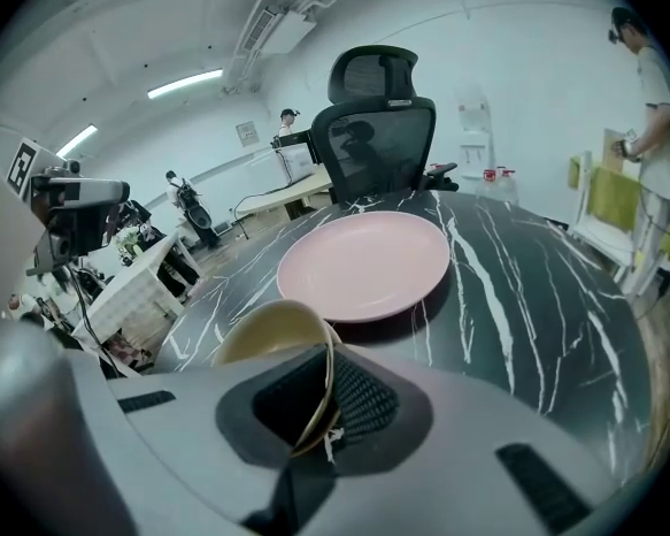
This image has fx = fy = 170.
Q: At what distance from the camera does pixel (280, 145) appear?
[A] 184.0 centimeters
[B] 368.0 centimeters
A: A
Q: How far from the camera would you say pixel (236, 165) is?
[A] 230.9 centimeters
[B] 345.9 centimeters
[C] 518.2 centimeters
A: B
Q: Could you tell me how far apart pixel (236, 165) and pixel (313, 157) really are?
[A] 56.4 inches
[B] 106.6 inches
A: B
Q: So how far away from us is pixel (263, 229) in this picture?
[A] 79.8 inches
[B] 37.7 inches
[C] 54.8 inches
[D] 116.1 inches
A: D
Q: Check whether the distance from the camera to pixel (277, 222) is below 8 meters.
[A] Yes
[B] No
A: A
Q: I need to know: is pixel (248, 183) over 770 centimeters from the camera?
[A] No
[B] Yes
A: A
